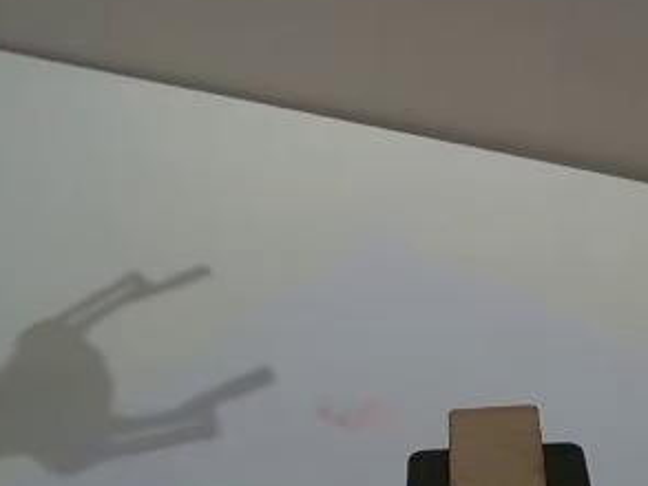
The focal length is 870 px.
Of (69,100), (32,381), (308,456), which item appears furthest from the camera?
(69,100)

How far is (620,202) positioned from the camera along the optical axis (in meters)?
0.425

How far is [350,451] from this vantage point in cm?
32.1

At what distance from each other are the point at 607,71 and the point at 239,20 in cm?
25.0

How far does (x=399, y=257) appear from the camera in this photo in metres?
0.422

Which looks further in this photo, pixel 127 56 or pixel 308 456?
pixel 127 56

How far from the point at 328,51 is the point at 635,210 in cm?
21.7

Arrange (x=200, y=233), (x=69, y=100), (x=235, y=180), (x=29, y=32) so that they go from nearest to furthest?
(x=200, y=233)
(x=235, y=180)
(x=69, y=100)
(x=29, y=32)

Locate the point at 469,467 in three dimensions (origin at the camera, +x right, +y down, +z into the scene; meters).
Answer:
(0.025, 0.039, 0.150)

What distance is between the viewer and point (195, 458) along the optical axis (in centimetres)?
33.4

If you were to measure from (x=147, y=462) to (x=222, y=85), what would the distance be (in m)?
0.336

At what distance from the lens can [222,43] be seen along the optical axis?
23.30 inches

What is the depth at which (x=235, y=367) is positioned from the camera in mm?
376

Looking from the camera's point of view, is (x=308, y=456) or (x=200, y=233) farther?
(x=200, y=233)

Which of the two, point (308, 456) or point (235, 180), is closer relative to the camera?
point (308, 456)

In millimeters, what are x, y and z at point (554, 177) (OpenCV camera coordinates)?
(123, -35, 456)

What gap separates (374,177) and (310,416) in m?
0.184

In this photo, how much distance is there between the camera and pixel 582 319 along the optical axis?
1.181 feet

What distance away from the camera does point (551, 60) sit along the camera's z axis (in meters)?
0.439

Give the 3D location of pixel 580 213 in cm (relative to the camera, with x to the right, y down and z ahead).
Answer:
(12.9, -1.5, 42.5)

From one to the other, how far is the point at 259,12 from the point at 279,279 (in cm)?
20.7

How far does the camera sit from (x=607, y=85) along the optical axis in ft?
1.397

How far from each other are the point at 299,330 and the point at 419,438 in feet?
0.291
